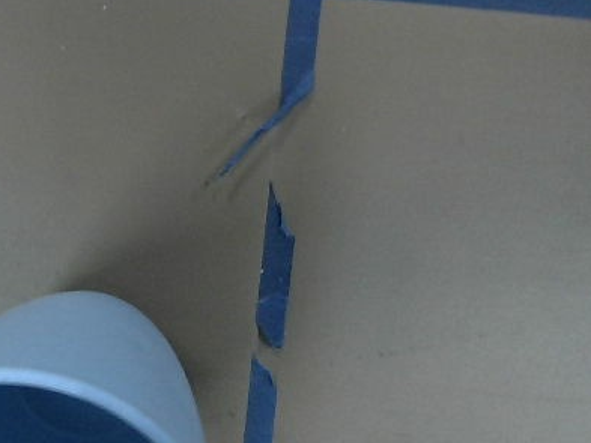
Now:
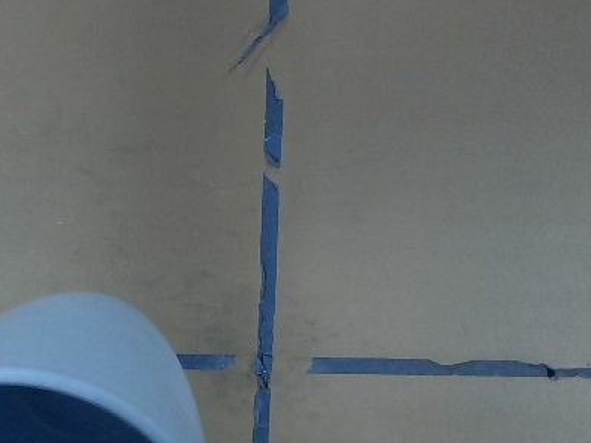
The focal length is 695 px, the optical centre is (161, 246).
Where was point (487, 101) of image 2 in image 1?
out of view
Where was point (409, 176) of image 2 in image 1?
[499, 375]
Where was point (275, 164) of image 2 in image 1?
[274, 342]
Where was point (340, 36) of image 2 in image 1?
[402, 136]
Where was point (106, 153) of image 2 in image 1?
out of view
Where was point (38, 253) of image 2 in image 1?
out of view
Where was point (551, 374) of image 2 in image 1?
out of view
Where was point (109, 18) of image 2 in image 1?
out of view
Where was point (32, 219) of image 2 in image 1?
out of view
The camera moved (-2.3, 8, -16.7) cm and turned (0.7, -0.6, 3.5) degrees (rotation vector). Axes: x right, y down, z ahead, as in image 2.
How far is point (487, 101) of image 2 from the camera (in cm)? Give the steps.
Match in image 1: out of view, so can't triangulate
Depth by eye: about 39.5 cm
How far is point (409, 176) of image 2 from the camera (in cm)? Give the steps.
Match in image 1: (499, 375)
Lens distortion: small
Without the rotation = (499, 375) rotated by (-0.7, 0.6, -3.5) degrees = (516, 363)
Parallax in y = 363 - 176 = 187 px
Pixels from centre = 363 - 246 = 117 px
Depth = (focal length * move down - pixels from centre * move ahead) / parallax = (695 * 8 - 117 * (-16.7)) / 187 = (5560 - (-1953.9)) / 187 = 7513.9 / 187 = 40.2 cm
